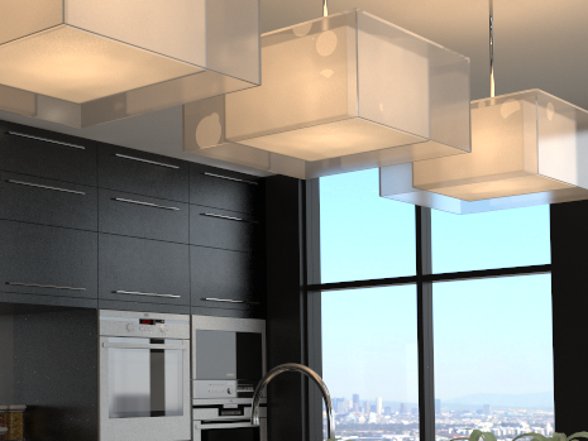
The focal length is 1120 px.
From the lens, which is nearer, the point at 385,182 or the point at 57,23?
the point at 57,23

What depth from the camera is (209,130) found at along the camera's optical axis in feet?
9.51

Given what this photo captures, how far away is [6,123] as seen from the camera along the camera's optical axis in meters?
5.38

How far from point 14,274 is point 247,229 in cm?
184

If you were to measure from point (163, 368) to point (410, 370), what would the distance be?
1397 millimetres

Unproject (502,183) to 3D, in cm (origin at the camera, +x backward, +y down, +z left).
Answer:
(-370, -11, -67)

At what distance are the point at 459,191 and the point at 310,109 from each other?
48.5 inches

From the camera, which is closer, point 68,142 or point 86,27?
point 86,27

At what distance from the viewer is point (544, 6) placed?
4.08 metres

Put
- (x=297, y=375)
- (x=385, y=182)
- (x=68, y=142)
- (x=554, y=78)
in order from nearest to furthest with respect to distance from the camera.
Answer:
1. (x=385, y=182)
2. (x=554, y=78)
3. (x=68, y=142)
4. (x=297, y=375)

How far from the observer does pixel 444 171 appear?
3.57 m

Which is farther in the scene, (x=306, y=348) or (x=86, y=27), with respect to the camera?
(x=306, y=348)

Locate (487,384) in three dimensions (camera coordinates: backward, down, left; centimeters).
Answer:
(-605, 89, -103)

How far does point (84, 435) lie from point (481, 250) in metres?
2.35

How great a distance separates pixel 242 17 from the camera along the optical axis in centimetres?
231

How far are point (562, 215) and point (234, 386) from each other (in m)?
2.09

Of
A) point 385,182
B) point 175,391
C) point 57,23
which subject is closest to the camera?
point 57,23

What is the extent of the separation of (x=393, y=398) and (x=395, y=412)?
8cm

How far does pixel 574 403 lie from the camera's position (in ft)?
18.5

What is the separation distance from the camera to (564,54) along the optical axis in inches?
183

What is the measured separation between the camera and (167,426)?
6032mm

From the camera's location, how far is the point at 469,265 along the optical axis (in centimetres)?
620

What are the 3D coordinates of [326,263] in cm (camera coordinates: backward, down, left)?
(-676, 26, -19)
